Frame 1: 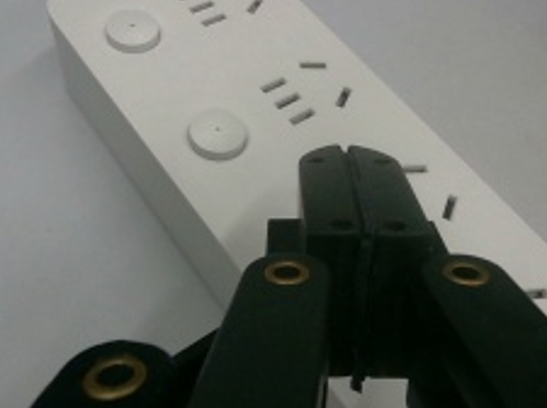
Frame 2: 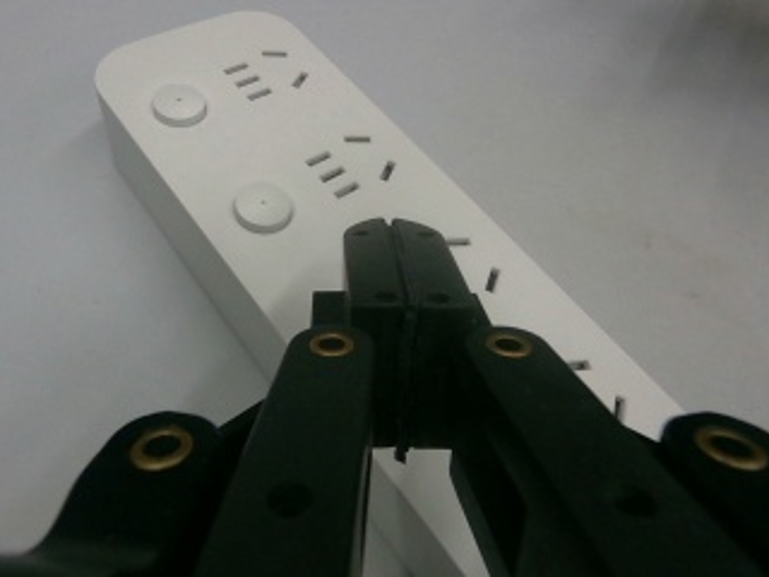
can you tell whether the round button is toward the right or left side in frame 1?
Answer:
left
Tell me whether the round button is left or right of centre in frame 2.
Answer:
left
